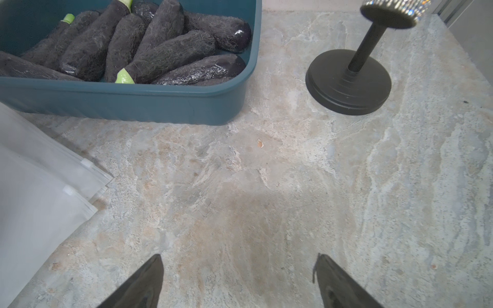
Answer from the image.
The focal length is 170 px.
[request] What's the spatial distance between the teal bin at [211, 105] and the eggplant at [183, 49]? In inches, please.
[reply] 4.4
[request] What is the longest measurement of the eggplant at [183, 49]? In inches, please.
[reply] 5.6
